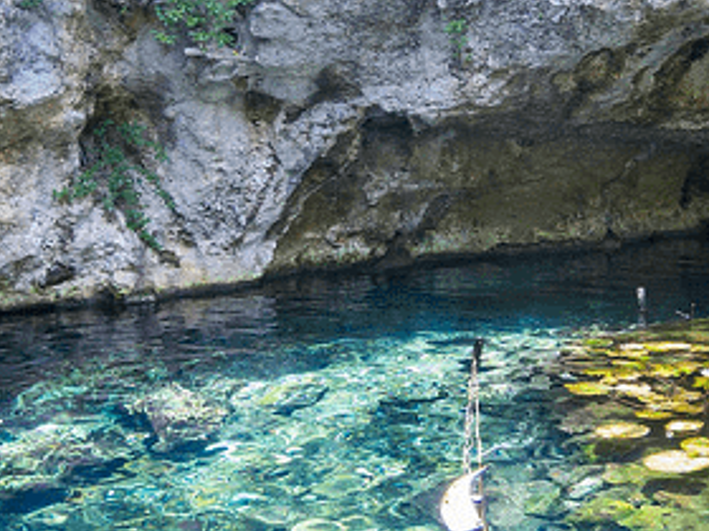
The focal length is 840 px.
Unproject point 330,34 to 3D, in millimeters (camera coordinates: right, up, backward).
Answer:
(-275, 2809, -10093)

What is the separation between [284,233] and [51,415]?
5.78m

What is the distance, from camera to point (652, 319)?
8.51 m

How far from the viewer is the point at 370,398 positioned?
643 cm

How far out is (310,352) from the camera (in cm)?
783

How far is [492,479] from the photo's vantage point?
15.7 ft

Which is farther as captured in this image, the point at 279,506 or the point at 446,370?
the point at 446,370

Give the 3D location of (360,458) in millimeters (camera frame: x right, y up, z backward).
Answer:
(59, -1146, -5193)

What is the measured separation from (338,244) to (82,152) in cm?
384

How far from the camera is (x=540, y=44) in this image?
9997 millimetres

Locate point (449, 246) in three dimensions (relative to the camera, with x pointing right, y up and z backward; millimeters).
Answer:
(1593, 326, -13833)

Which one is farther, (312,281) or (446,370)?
(312,281)

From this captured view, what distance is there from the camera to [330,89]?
1069 centimetres

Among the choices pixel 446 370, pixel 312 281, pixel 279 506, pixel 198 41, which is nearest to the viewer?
pixel 279 506

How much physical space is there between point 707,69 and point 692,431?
7.30 metres

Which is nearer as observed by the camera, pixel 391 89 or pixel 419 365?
pixel 419 365

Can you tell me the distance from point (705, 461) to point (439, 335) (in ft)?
13.2

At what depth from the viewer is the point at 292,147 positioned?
10.8 m

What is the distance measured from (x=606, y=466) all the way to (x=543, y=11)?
21.7 feet

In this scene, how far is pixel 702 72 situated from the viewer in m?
10.8

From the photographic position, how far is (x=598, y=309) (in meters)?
9.25

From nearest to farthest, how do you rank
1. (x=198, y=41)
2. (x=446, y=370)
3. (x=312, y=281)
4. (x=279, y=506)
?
(x=279, y=506) → (x=446, y=370) → (x=198, y=41) → (x=312, y=281)

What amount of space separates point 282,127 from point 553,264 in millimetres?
4780
